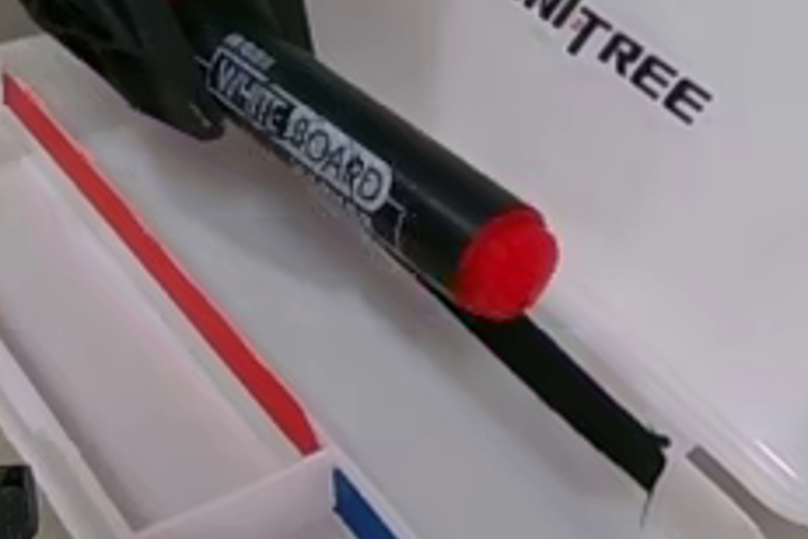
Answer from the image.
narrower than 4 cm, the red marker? Yes.
